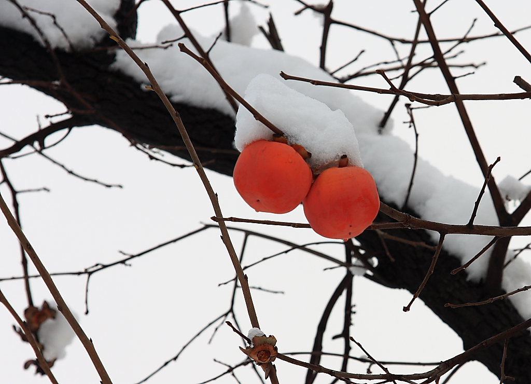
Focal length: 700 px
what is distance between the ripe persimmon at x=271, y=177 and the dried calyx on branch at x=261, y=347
~137 mm

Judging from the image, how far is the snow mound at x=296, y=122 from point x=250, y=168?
roughly 67 mm

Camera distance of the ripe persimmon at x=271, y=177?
Somewhere near 577 mm.

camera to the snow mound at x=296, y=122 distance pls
Depth: 624 mm.

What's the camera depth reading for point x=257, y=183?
Close to 584 mm.

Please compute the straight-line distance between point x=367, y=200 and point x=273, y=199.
It's about 78 mm.

